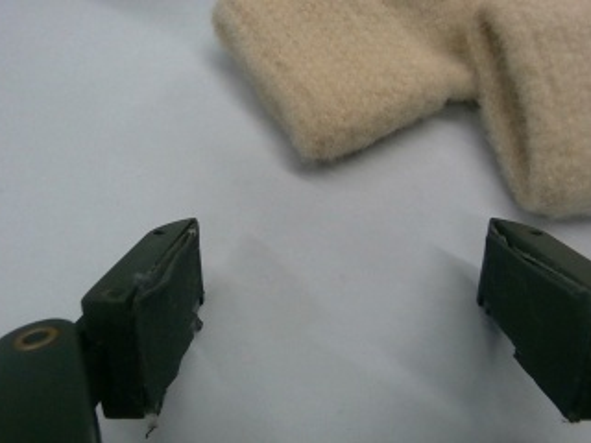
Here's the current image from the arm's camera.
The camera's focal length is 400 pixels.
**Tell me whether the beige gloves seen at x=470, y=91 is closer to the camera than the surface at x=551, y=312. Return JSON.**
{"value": false}

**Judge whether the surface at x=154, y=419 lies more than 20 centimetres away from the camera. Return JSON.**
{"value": false}

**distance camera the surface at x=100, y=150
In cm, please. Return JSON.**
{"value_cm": 13.2}

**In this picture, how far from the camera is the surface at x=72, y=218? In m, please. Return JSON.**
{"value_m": 0.120}

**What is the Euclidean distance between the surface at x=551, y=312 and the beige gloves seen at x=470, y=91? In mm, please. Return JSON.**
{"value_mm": 86}

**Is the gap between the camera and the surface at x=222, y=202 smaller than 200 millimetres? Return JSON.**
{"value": true}

